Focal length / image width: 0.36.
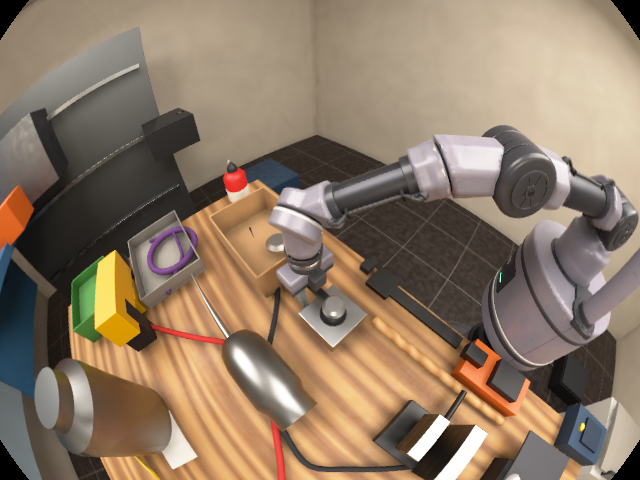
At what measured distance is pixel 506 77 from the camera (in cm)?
97.4

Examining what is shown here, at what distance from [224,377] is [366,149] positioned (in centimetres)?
264.6

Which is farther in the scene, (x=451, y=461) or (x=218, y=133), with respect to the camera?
(x=218, y=133)

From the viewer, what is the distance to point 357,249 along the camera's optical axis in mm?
1627

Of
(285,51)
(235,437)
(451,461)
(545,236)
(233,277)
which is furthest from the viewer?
(285,51)

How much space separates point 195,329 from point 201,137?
2.107m

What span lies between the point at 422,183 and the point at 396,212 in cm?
176.1

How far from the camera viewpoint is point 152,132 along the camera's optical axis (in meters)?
0.885

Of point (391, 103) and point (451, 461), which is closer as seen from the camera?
point (451, 461)

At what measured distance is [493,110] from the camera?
122.8cm

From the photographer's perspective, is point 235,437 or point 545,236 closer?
point 235,437

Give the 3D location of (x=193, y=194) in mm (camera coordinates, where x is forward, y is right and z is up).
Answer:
(2145, -1356, 488)

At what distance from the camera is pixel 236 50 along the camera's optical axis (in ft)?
5.145

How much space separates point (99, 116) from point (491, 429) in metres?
2.263

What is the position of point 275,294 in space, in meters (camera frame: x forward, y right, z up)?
(0.558, -0.113, -0.138)

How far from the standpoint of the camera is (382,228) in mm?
1764

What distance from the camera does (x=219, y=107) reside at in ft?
6.120

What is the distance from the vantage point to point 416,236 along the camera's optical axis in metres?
1.703

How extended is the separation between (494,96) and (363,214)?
60.35 inches

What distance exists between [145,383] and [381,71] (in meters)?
2.678

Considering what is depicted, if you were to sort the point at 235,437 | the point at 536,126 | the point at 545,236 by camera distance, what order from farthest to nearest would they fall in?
1. the point at 536,126
2. the point at 545,236
3. the point at 235,437

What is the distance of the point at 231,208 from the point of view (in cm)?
66.4

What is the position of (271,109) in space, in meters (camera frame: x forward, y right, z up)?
(2.296, -0.562, 1.512)
